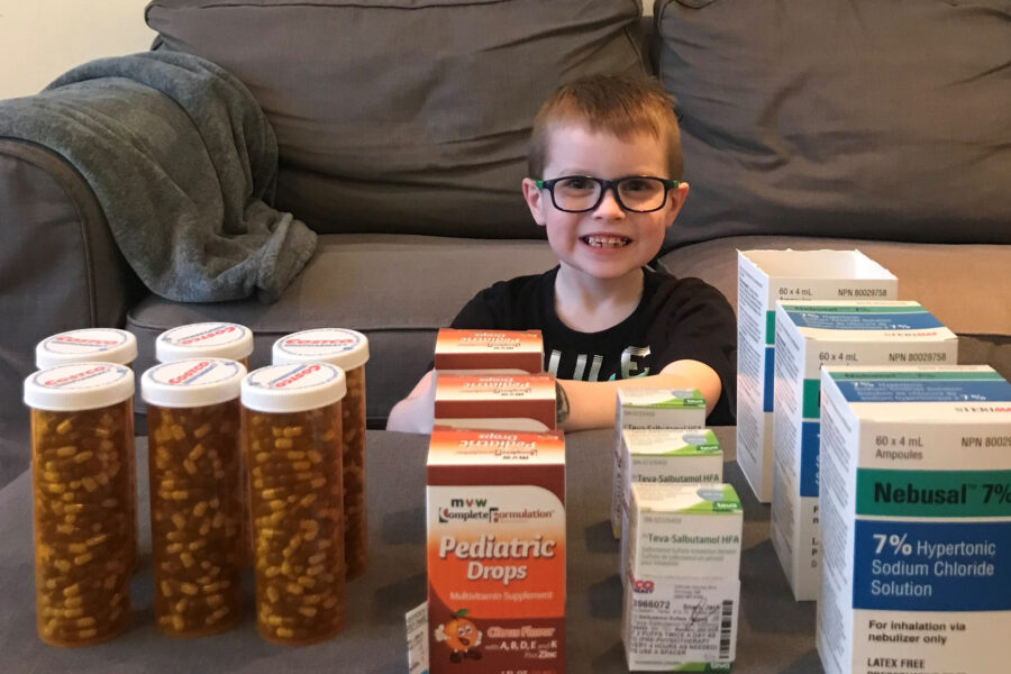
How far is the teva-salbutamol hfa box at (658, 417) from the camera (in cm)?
91.2
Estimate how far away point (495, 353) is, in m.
0.935
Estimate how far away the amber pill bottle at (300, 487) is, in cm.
74.8
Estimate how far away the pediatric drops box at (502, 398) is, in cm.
82.8
